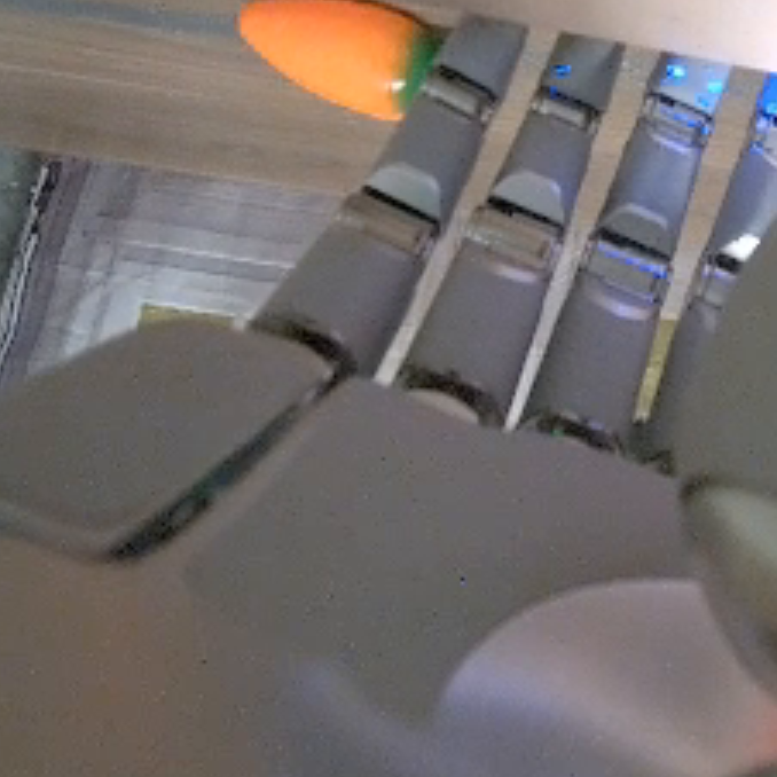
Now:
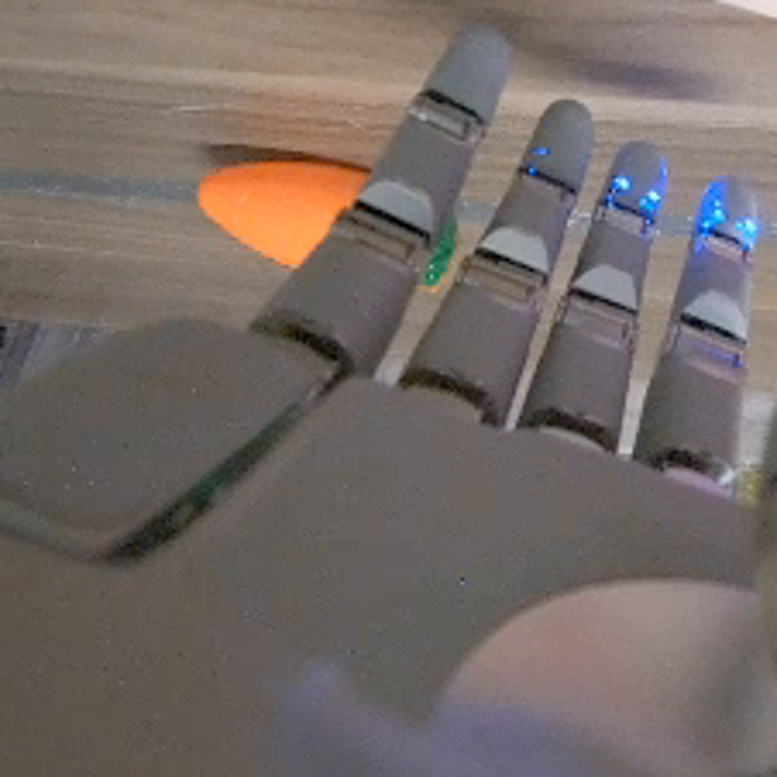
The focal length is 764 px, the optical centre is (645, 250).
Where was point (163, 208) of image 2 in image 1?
[205, 42]
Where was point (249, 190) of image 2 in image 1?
[285, 25]
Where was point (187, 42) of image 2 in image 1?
out of view
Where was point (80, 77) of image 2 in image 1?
out of view
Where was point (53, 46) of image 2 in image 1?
out of view
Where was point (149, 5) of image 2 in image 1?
out of view
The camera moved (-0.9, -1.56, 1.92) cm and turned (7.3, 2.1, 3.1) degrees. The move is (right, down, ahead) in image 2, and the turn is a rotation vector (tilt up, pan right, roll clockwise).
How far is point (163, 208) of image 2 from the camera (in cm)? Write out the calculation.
In image 1: (205, 42)
Lens distortion: small, but non-square pixels can throw off triangulation
Depth by eye ≈ 34.6 cm
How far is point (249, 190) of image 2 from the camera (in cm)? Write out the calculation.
In image 1: (285, 25)
Lens distortion: small, but non-square pixels can throw off triangulation
Depth by eye ≈ 27.5 cm
